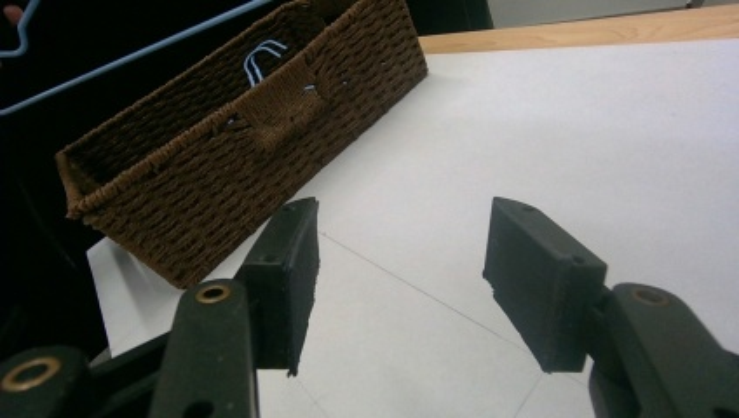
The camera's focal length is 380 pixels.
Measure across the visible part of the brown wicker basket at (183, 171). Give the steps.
Actual size ≈ 36.8 cm
Edges: (103, 233), (413, 29)
Apparent size = √((413 − 103)² + (233 − 29)²) = 371 px
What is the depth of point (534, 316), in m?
0.082
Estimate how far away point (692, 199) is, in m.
0.210
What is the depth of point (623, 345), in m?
0.061
